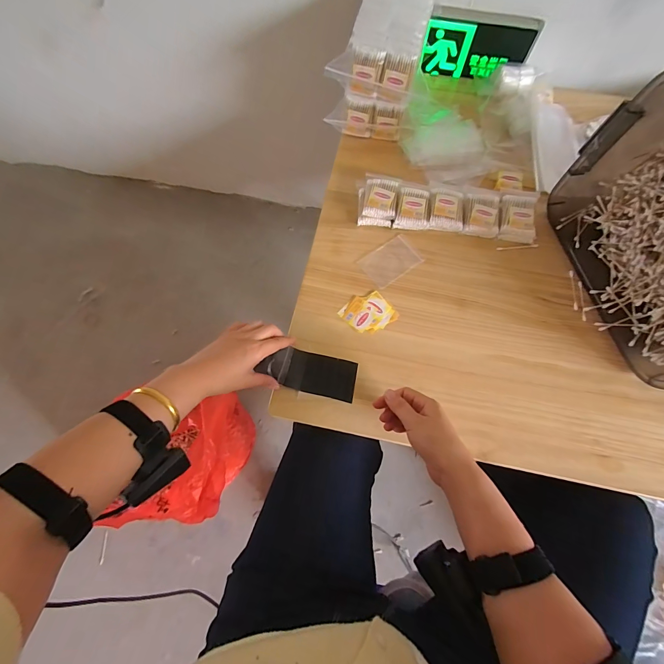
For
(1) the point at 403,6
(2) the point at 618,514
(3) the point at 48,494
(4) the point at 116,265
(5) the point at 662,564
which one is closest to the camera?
(3) the point at 48,494

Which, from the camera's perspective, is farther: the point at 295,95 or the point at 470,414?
the point at 295,95

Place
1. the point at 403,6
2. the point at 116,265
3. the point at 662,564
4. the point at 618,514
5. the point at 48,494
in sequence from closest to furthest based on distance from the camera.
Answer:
the point at 48,494
the point at 618,514
the point at 403,6
the point at 662,564
the point at 116,265

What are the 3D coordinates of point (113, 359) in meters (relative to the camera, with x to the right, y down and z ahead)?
(-0.674, 0.084, 1.049)

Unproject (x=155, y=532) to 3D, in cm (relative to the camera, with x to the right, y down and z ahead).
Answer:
(-46.6, 53.1, 89.8)

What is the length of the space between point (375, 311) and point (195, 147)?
3.723 feet

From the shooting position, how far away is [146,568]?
884 millimetres

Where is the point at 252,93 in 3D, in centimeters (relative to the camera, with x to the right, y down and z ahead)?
(-27.8, -83.8, 119.0)

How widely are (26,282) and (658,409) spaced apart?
1.629m

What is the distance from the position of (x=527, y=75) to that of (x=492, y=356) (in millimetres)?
587

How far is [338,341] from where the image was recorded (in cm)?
54.2

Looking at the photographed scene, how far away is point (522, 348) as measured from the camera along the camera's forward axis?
52.6 centimetres

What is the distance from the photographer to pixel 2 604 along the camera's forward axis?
0.202 metres

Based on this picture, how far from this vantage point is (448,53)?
70.2 centimetres

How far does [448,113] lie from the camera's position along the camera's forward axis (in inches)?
27.62

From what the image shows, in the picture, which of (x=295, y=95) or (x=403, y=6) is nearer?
(x=403, y=6)

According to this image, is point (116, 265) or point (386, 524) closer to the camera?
point (386, 524)

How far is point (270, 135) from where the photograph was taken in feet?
4.131

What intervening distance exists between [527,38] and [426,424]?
2.553ft

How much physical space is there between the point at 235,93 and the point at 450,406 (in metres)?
1.273

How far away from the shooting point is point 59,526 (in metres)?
0.273

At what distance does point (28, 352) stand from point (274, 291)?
0.797 meters

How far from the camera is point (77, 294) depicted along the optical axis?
1.147 meters
